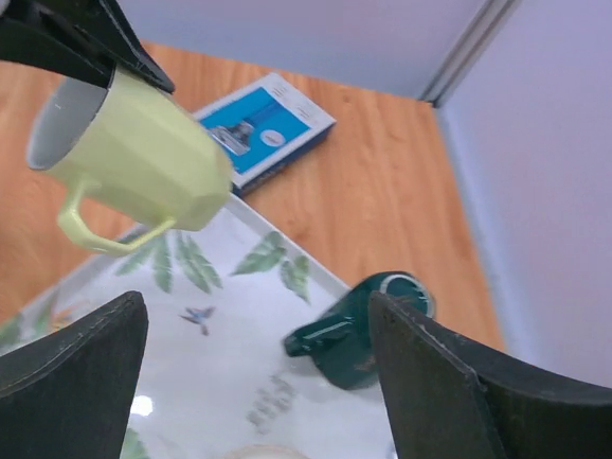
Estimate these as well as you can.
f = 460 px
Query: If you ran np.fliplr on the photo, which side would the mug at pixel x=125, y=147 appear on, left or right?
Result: Right.
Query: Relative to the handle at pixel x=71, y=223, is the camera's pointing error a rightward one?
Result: Yes.
